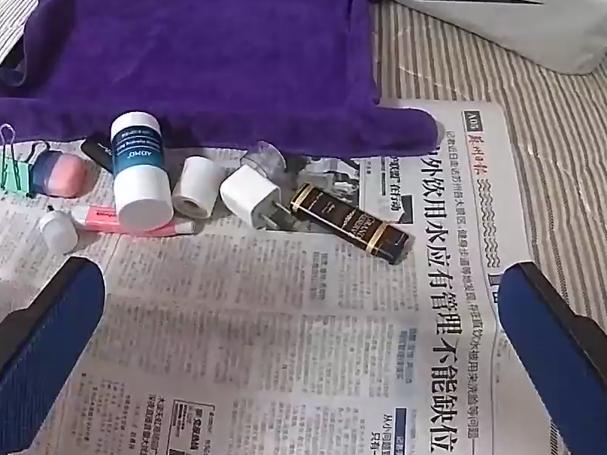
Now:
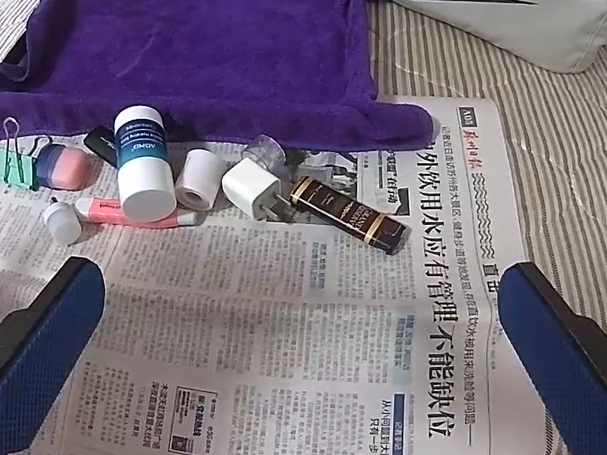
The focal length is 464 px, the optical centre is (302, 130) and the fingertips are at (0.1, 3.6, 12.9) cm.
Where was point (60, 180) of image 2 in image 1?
[57, 187]
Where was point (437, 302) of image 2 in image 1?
[440, 314]
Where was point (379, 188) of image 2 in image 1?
[382, 195]
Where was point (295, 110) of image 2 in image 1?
[296, 114]
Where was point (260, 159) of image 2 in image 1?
[259, 165]
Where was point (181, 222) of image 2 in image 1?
[179, 231]
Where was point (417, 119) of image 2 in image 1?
[421, 124]
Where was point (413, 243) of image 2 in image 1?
[416, 252]
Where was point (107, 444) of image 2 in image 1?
out of view
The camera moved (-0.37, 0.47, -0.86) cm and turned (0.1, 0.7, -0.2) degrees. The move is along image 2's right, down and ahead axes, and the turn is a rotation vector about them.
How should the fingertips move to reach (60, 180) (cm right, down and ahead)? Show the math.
In image 1: (57, 187)
Lens distortion: too large to triangulate
Depth by eye ≈ 31.0 cm
Right of the camera ≈ -18.0 cm
Down from the camera ≈ 3.7 cm
From the fingertips = (right, down, depth) - fingertips = (-18.0, 3.7, 31.0) - (0.1, 3.6, 12.9) = (-18.1, 0.1, 18.1) cm
Between the fingers? no
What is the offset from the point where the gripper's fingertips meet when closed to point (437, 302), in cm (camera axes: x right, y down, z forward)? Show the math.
In image 1: (440, 314)
Lens distortion: too large to triangulate
Depth by eye ≈ 25.7 cm
Right of the camera ≈ 8.1 cm
Down from the camera ≈ 10.3 cm
From the fingertips = (right, down, depth) - fingertips = (8.1, 10.3, 25.7) - (0.1, 3.6, 12.9) = (8.0, 6.7, 12.8) cm
Between the fingers? no
